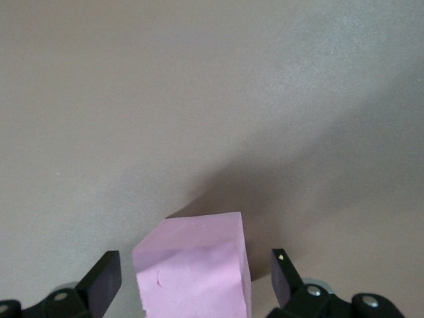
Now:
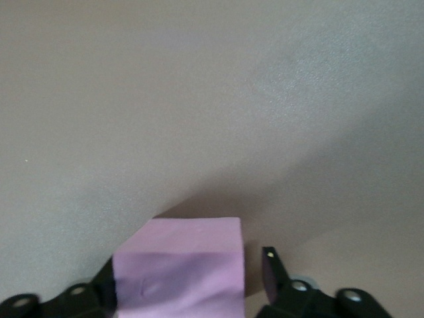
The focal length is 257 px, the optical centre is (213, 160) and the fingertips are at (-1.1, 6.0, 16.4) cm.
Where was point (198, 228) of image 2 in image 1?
[203, 225]
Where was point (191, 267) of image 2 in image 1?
[196, 261]
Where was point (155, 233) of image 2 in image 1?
[166, 232]
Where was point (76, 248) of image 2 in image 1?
[105, 245]
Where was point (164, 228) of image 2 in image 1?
[174, 227]
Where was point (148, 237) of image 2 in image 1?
[160, 236]
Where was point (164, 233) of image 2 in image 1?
[174, 231]
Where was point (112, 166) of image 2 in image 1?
[130, 174]
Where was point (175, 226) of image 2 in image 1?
[184, 224]
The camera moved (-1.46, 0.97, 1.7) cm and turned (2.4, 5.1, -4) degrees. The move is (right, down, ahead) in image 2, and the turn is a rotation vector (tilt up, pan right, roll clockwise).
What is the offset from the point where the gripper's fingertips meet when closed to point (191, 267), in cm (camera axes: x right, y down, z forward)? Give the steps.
Match in image 1: (196, 261)
Lens distortion: small
Corrected for the turn = (196, 261) rotated by (-2.4, -5.1, 4) degrees = (165, 273)
Parallax in x = 165 - 191 = -26 px
Pixels from centre = 165 - 213 = -48 px
Depth = (focal length * move right - pixels from centre * move ahead) / parallax = (257 * (-1.46) - (-48) * 1.7) / (-26) = (-375.22 - (-81.6)) / (-26) = -293.62 / (-26) = 11.3 cm
Right of the camera = (x - centre x) * depth / focal length = (191 - 213) * 11.3 / 257 = -1.0 cm
Down from the camera = (y - centre y) * depth / focal length = (267 - 160) * 11.3 / 257 = 4.7 cm
From the fingertips = (right, down, depth) - fingertips = (-1.0, 4.7, 11.3) - (-1.1, 6.0, 16.4) = (0.1, -1.3, -5.1) cm
Between the fingers? maybe
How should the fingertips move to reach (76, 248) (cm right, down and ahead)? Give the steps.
Match in image 1: (105, 245)
Lens distortion: small
Corrected for the turn = (105, 245) rotated by (-2.4, -5.1, 4) degrees = (69, 252)
Parallax in x = 69 - 76 = -7 px, too small to triangulate
Estimated depth ~ 18.6 cm
Right of the camera = (x - centre x) * depth / focal length = (76 - 213) * 18.6 / 257 = -9.9 cm
Down from the camera = (y - centre y) * depth / focal length = (248 - 160) * 18.6 / 257 = 6.4 cm
From the fingertips = (right, down, depth) - fingertips = (-9.9, 6.4, 18.6) - (-1.1, 6.0, 16.4) = (-8.8, 0.4, 2.2) cm
Between the fingers? no
